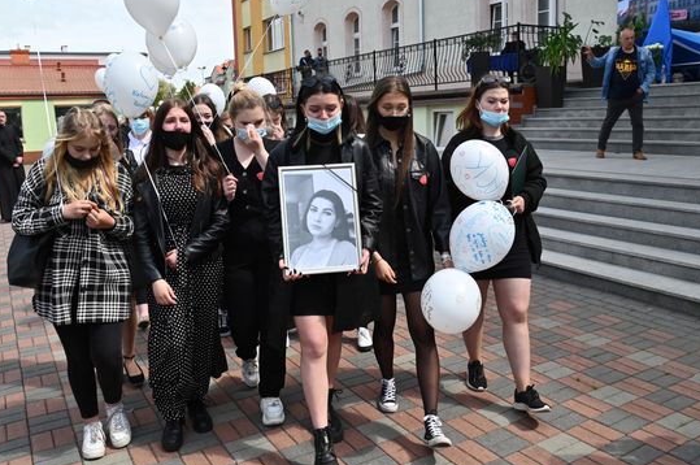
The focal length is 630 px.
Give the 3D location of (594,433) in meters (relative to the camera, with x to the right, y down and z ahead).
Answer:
(1.31, 1.08, 3.40)

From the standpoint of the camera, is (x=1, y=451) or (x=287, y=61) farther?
(x=287, y=61)

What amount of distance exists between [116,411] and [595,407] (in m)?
2.73

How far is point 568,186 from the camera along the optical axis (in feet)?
25.1

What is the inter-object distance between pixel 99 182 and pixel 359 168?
4.40 ft

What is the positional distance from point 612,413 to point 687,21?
33.0ft

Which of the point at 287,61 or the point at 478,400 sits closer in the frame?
the point at 478,400

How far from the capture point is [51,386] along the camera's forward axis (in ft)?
14.1

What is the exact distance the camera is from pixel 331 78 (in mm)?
3117

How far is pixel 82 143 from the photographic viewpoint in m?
3.14

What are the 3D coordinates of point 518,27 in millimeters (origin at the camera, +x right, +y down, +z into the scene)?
(3483, -4223, 12870)

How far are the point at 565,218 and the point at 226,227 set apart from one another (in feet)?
15.1

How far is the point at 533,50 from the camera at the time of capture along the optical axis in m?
12.3

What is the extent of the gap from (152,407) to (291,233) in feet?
5.66

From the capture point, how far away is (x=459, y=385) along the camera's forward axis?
13.4ft

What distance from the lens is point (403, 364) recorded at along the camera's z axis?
4.45 meters

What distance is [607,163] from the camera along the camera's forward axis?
8460mm

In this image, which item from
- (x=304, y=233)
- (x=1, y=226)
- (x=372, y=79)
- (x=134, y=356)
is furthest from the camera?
(x=372, y=79)

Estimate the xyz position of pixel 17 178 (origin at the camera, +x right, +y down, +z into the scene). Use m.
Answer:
(-6.53, -1.06, 12.22)

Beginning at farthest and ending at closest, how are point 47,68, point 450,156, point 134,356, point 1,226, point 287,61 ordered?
point 47,68
point 287,61
point 1,226
point 134,356
point 450,156

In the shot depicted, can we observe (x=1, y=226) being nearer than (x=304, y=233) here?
No

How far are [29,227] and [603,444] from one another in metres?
3.10

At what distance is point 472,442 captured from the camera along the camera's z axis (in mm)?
3358
